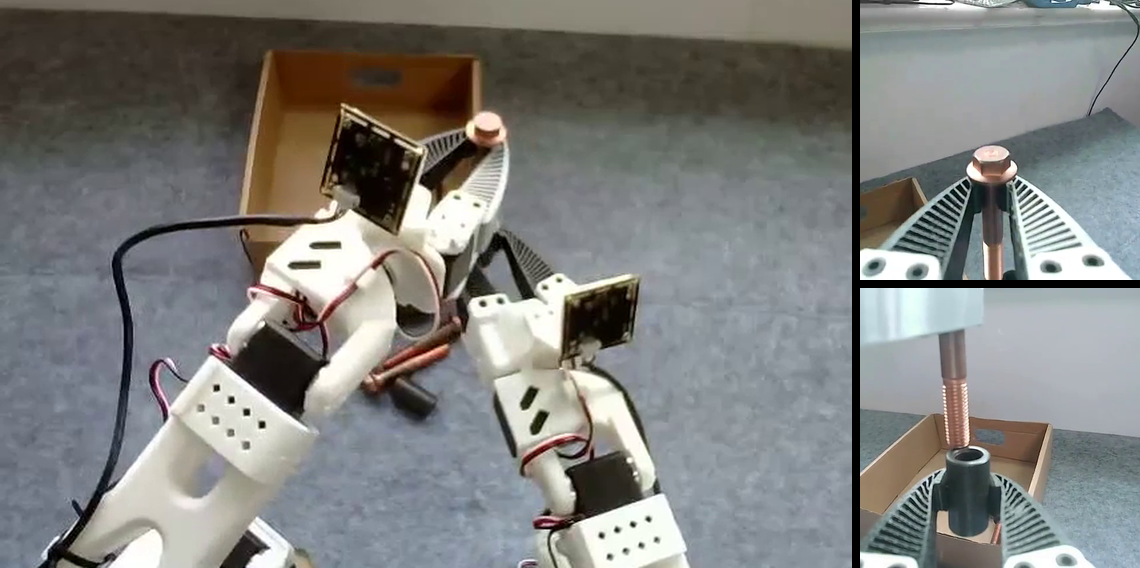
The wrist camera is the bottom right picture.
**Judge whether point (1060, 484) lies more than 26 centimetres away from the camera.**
Yes.

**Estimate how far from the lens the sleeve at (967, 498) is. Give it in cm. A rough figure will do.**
11 centimetres.

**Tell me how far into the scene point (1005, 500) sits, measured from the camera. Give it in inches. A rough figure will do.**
4 inches.

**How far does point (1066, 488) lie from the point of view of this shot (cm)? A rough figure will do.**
36 centimetres.

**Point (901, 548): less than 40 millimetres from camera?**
No.

